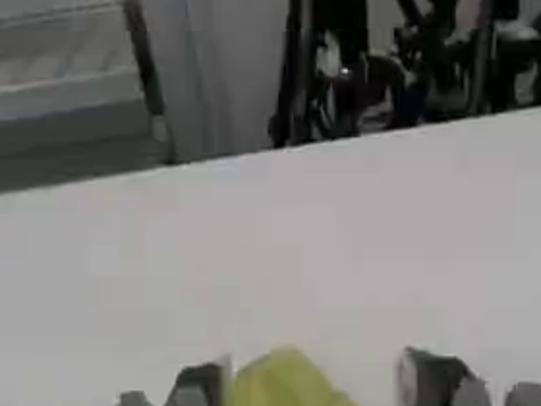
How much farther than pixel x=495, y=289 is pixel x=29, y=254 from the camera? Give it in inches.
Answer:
2.1 inches
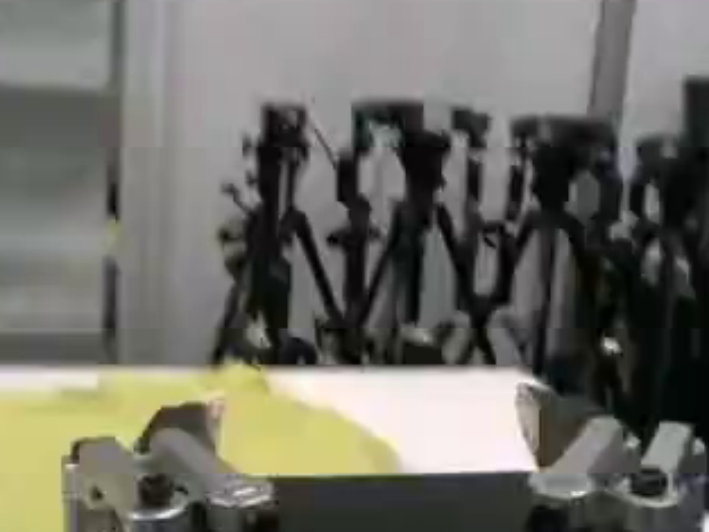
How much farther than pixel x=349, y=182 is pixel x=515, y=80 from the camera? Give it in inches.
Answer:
20.2 inches
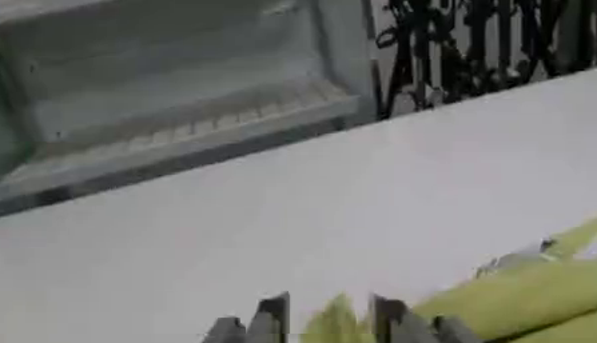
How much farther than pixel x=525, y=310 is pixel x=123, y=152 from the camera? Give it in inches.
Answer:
31.8 inches
